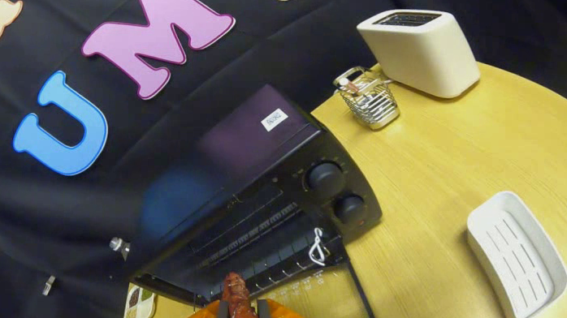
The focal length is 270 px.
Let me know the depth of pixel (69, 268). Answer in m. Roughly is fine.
Pixel (69, 268) is at a depth of 0.61 m.

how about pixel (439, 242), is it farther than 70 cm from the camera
No

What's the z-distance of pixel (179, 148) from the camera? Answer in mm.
Relative to the camera, pixel (179, 148) sits at a depth of 746 mm.

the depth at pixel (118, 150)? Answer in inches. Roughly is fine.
Pixel (118, 150) lies at roughly 27 in from the camera.

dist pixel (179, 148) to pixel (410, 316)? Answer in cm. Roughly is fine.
Measured in 3D, the distance from pixel (179, 148) to pixel (410, 316) is 73 cm.

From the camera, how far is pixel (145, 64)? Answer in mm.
From where the picture was taken, pixel (145, 64) is about 618 mm away.

